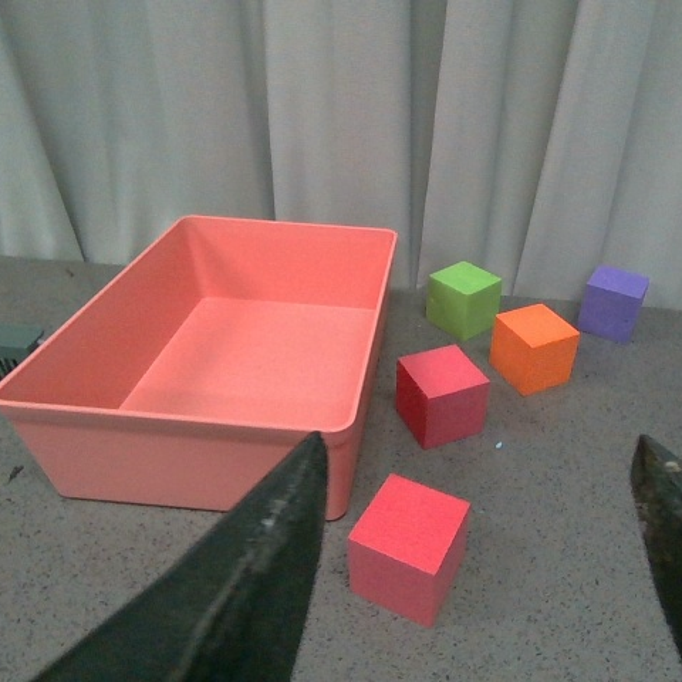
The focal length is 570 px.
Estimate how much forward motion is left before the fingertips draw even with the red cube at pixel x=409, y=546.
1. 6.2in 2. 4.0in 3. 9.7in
1. 6.2in
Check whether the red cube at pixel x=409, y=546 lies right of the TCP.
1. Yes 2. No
2. No
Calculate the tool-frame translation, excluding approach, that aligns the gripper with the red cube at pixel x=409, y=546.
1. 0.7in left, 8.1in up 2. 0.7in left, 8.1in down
2. 0.7in left, 8.1in down
